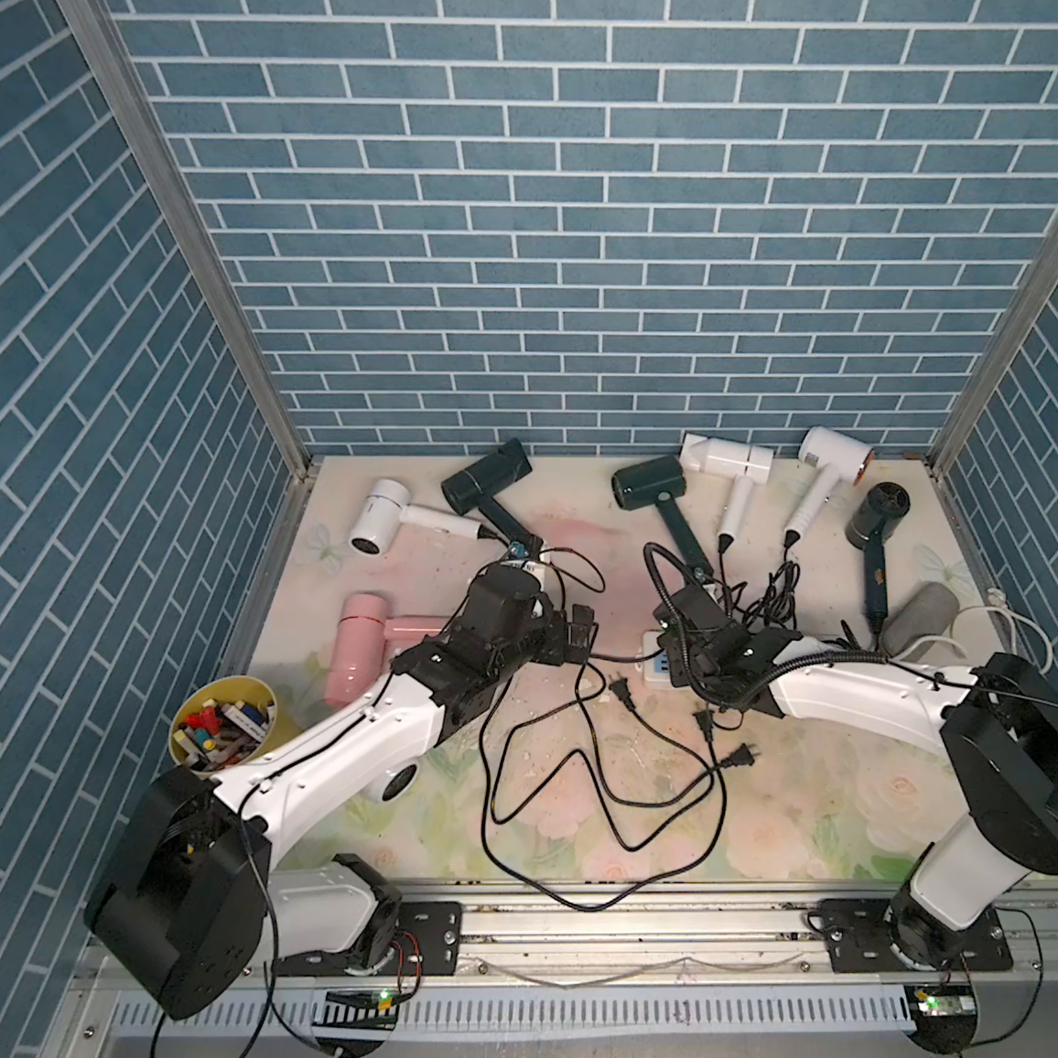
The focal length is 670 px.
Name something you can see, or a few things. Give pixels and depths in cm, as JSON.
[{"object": "dark teal round hair dryer", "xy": [883, 503], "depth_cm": 102.7}]
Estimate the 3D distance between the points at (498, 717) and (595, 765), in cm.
15.0
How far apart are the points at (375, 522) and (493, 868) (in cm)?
54.9
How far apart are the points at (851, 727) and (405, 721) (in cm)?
37.6
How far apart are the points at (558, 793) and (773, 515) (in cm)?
57.7
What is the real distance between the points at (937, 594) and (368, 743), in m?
0.860
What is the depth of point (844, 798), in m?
0.860
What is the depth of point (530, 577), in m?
0.683
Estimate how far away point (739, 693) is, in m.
0.650
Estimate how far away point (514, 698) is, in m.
0.938
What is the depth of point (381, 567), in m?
1.083
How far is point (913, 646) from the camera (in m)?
0.944
